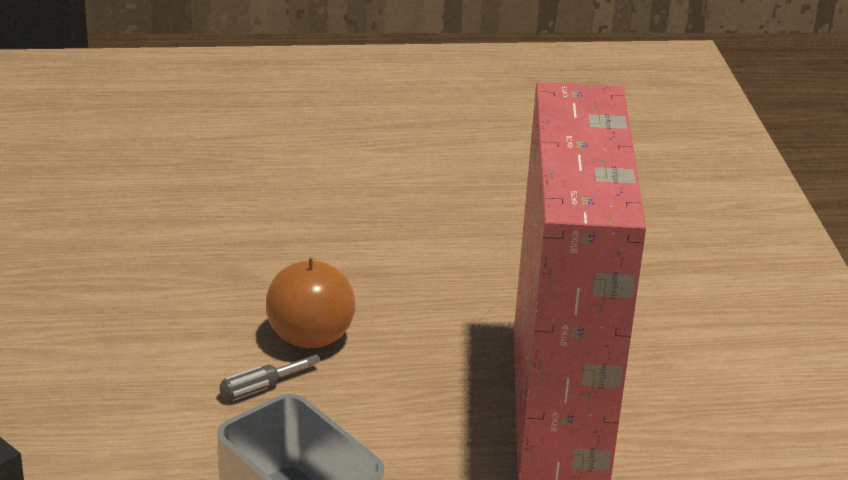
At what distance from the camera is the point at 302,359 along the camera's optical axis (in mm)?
1166

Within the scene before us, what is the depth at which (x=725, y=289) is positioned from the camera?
1284mm

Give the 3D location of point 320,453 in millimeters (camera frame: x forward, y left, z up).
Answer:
(1049, 67, -138)

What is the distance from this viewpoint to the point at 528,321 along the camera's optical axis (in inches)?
41.68

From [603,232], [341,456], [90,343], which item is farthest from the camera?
[90,343]

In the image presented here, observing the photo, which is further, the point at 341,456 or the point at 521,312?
the point at 521,312

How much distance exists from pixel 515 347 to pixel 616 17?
266.7 centimetres

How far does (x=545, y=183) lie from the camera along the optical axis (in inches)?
39.22

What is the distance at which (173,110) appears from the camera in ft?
4.884

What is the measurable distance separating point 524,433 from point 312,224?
357mm

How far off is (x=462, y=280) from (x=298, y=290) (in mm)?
168

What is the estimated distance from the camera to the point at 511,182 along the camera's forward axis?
1407 mm

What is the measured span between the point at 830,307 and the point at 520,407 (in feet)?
1.024

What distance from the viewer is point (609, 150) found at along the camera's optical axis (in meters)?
1.034

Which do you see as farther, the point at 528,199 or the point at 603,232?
the point at 528,199

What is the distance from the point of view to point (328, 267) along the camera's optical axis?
1181mm

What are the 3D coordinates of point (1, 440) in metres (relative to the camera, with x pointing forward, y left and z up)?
(1.017, 0.264, -0.125)

